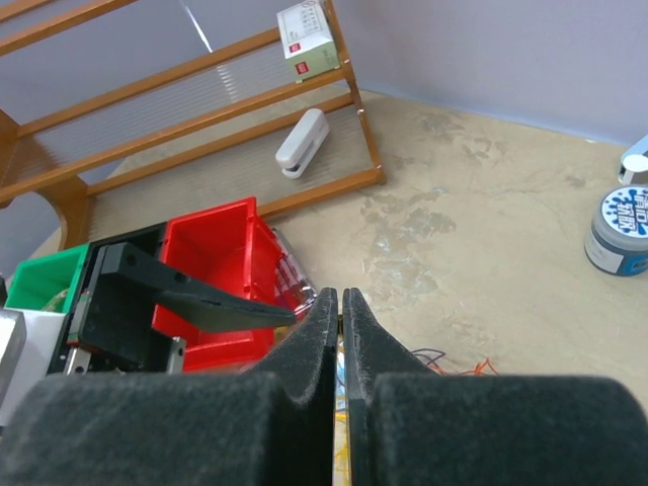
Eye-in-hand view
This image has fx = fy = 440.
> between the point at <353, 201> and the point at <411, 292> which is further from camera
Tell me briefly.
The farther one is the point at <353, 201>.
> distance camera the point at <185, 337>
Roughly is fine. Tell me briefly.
Around 51 centimeters.
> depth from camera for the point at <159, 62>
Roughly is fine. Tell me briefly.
Somewhere near 86 centimeters.
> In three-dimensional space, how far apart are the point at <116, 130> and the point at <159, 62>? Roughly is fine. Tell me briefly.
Roughly 34 centimeters.
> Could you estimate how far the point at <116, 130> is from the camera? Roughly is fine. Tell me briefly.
Estimated at 59 centimeters.
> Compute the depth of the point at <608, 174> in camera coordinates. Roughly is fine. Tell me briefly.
Its depth is about 50 centimeters.
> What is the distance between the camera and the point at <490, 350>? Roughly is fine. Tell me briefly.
Approximately 43 centimeters.
